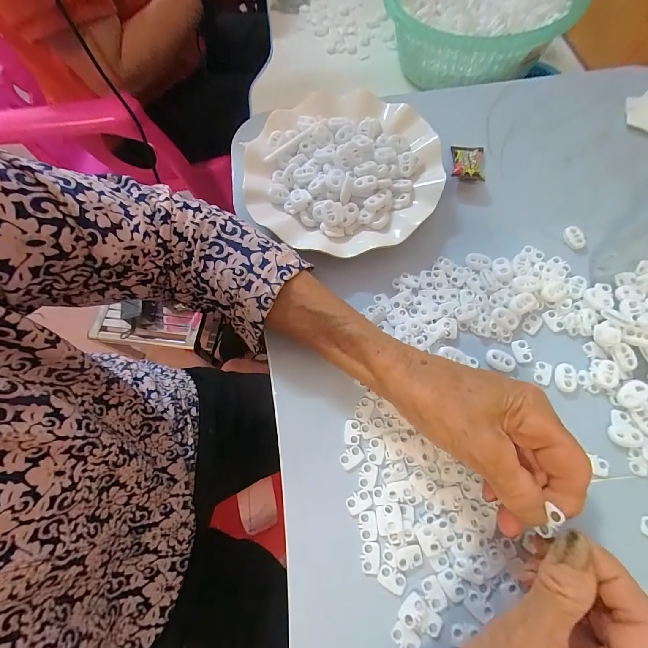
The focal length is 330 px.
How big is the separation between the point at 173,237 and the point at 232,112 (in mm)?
633

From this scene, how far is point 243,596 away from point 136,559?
15.0 centimetres

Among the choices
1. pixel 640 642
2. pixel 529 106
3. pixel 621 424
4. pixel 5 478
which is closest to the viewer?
pixel 640 642

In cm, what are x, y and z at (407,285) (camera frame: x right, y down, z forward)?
(7.3, -3.3, 28.4)

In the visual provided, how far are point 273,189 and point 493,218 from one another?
0.213 metres

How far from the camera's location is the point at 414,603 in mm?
209

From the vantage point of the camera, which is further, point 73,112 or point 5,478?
point 73,112

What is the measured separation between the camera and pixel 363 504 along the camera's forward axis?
0.232 meters

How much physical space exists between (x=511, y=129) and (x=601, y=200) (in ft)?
0.373

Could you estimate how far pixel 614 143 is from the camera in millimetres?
331

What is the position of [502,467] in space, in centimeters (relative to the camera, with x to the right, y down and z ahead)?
(9.4, 7.6, 17.2)

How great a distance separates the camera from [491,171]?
0.327 metres

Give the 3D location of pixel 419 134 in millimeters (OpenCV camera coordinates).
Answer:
(92, -183, 315)

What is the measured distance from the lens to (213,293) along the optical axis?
25.4cm

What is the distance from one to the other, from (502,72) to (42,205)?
1.647 ft

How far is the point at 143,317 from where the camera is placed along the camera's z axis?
2.809ft

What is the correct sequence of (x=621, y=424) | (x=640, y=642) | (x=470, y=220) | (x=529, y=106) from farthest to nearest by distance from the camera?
(x=529, y=106)
(x=470, y=220)
(x=621, y=424)
(x=640, y=642)

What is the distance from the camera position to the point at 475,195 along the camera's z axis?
12.66 inches

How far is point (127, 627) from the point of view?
0.277 metres

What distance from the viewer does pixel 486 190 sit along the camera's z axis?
1.065ft

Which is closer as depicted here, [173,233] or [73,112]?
[173,233]
